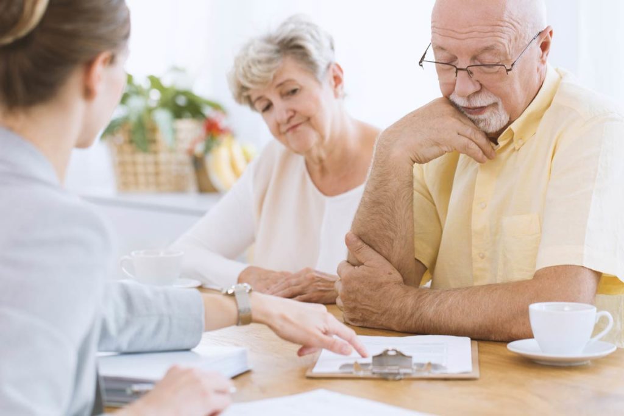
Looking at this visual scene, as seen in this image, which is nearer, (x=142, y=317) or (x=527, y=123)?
(x=142, y=317)

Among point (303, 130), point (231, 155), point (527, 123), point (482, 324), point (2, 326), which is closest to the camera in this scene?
point (2, 326)

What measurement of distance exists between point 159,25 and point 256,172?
2205 millimetres

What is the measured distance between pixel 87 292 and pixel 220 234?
1604 millimetres

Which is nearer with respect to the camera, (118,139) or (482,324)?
(482,324)

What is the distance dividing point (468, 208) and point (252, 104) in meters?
0.91

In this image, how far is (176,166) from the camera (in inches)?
157

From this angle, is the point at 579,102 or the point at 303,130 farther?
the point at 303,130

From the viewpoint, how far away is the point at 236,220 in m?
2.46

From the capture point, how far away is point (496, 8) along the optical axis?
5.19 feet

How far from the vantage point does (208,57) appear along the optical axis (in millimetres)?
4148

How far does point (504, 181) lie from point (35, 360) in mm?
1131

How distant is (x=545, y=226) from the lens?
1470mm

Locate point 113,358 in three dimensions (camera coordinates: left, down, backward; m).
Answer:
(0.29, 0.22, -1.19)

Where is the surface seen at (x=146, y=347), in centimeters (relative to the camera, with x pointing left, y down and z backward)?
(25, 21, -122)

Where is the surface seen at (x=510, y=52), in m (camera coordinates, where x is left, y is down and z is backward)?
(-0.39, -0.31, -1.59)

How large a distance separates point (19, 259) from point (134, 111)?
3.11m

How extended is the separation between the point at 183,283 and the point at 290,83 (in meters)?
0.68

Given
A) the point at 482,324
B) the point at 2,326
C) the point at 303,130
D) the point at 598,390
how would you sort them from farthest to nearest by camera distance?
the point at 303,130, the point at 482,324, the point at 598,390, the point at 2,326

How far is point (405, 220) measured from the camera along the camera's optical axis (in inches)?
68.4

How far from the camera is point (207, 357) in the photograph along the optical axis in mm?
1175

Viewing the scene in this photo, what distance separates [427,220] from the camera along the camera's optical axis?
185 centimetres

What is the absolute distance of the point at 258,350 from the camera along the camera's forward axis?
135 centimetres
